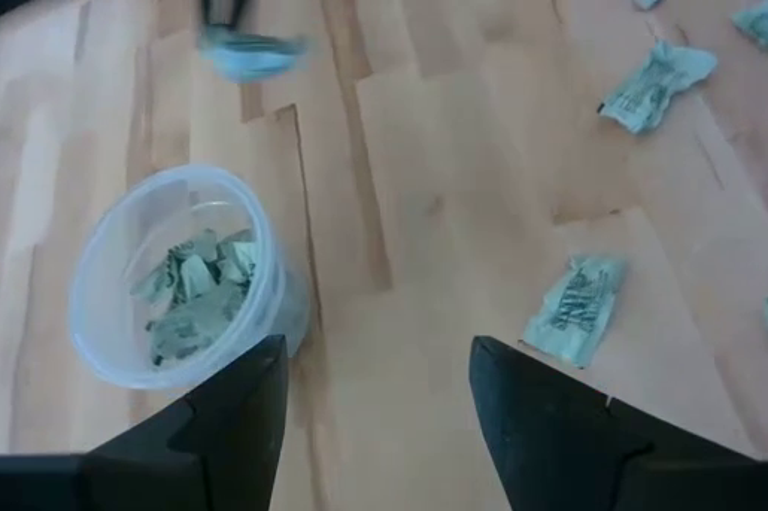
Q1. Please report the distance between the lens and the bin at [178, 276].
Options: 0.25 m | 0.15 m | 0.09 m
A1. 0.25 m

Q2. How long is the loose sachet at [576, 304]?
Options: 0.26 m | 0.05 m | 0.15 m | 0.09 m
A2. 0.05 m

